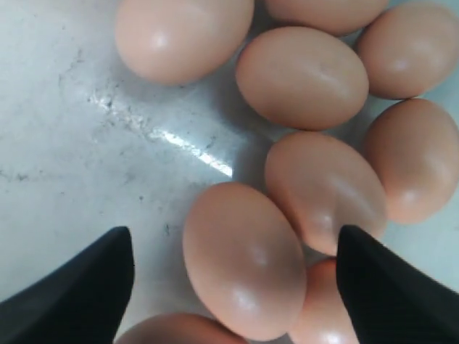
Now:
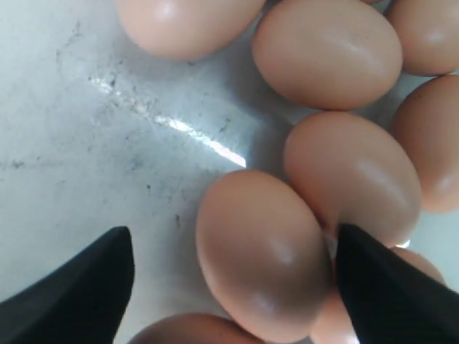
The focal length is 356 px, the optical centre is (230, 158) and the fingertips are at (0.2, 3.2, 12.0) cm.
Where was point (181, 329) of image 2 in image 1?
[167, 325]
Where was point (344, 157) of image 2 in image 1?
[317, 172]
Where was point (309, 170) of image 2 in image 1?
[286, 183]
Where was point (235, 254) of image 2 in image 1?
[219, 258]
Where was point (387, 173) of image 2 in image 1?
[356, 187]
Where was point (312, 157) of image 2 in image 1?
[289, 172]
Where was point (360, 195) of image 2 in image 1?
[332, 207]
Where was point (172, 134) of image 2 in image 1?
[163, 150]
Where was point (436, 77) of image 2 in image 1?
[402, 100]
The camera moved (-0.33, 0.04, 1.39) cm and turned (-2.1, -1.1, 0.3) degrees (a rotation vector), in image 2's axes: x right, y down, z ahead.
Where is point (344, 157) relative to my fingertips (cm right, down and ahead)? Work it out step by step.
Match in image 1: (317, 172)
Lens distortion: small
With the camera's turn undone = (317, 172) rotated by (2.1, 1.1, -0.3) degrees = (324, 159)
Parallax in x = 324 - 344 = -20 px
Pixels from centre = 324 - 230 = 94 px
Depth = (focal length × move right - pixels from centre × move ahead) / parallax = (356 × (-0.33) - 94 × 1.39) / (-20) = (-117.48 - 130.66) / (-20) = -248.14 / (-20) = 12.4 cm
Right of the camera = (x - centre x) × depth / focal length = (344 - 230) × 12.4 / 356 = 4.0 cm
Down from the camera = (y - centre y) × depth / focal length = (157 - 158) × 12.4 / 356 = 0.0 cm
From the fingertips = (right, down, depth) - fingertips = (4.0, 0.0, 12.4) - (0.2, 3.2, 12.0) = (3.8, -3.2, 0.4) cm
Would the fingertips close on that exact spot? no
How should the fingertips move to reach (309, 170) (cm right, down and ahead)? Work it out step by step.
Match in image 1: (286, 183)
Lens distortion: small
With the camera's turn undone = (286, 183) rotated by (2.1, 1.1, -0.3) degrees = (293, 170)
Parallax in x = 293 - 309 = -16 px
Pixels from centre = 293 - 230 = 63 px
Depth = (focal length × move right - pixels from centre × move ahead) / parallax = (356 × (-0.33) - 63 × 1.39) / (-16) = (-117.48 - 87.57) / (-16) = -205.05 / (-16) = 12.8 cm
Right of the camera = (x - centre x) × depth / focal length = (309 - 230) × 12.8 / 356 = 2.8 cm
Down from the camera = (y - centre y) × depth / focal length = (170 - 158) × 12.8 / 356 = 0.4 cm
From the fingertips = (right, down, depth) - fingertips = (2.8, 0.4, 12.8) - (0.2, 3.2, 12.0) = (2.6, -2.8, 0.8) cm
Would the fingertips close on that exact spot? no
